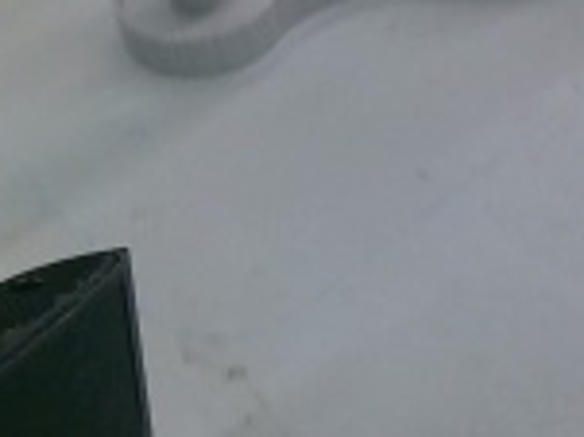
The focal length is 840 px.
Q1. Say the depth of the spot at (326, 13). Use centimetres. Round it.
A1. Somewhere near 32 centimetres.

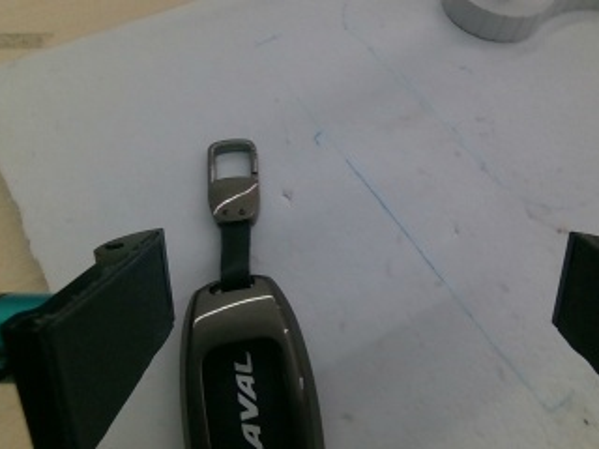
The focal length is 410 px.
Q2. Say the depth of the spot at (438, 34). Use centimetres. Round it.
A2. Somewhere near 22 centimetres.

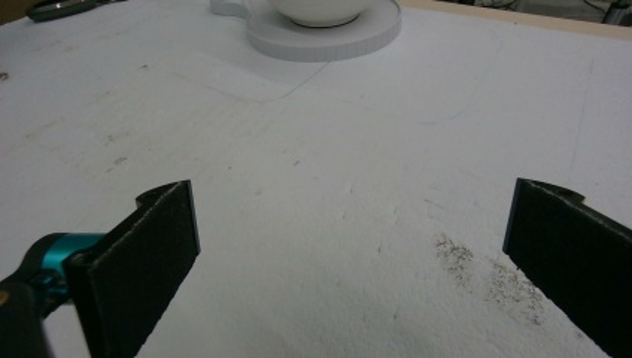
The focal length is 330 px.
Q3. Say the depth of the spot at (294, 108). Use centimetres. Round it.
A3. Somewhere near 26 centimetres.

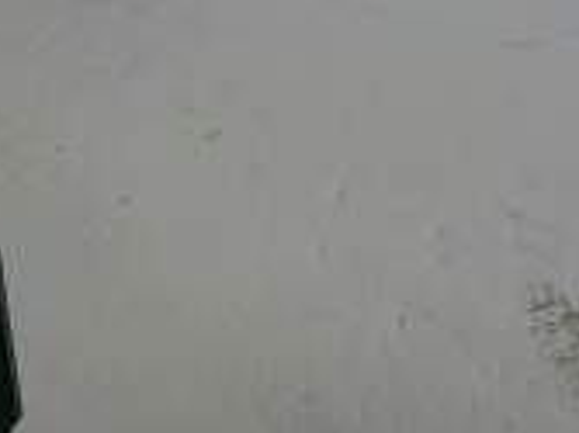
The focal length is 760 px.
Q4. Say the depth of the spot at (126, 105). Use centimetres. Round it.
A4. Somewhere near 23 centimetres.

